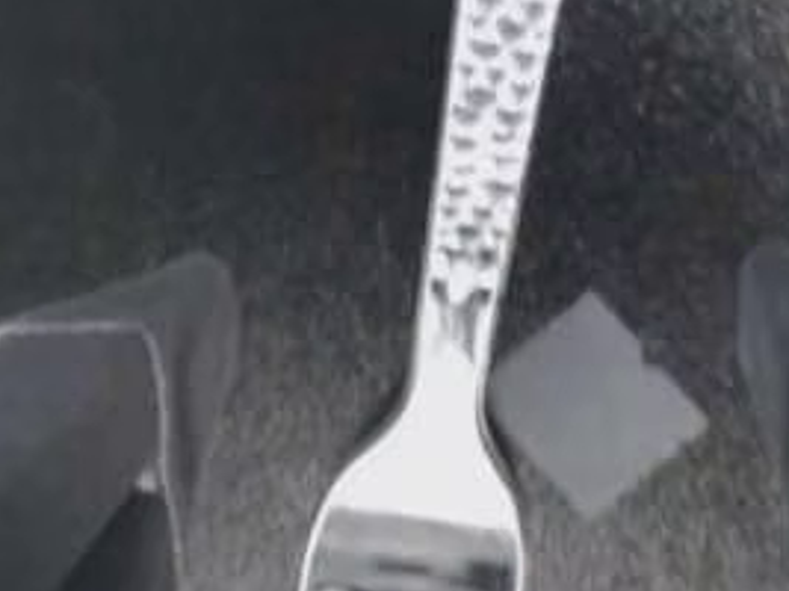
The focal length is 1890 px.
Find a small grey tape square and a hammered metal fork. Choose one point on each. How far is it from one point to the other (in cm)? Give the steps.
Small grey tape square: pixel (595, 403), depth ~ 21.3 cm
Hammered metal fork: pixel (509, 45), depth ~ 20.1 cm
Difference across the image ~ 4.1 cm
Depth difference = 21.3 - 20.1 = 1.2 cm
Total distance = sqrt(difference across the image**2 + depth difference**2) = sqrt(4.1**2 + 1.2**2) = 4.3 cm
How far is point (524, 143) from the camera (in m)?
0.206
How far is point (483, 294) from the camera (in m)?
0.210
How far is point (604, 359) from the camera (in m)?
0.212
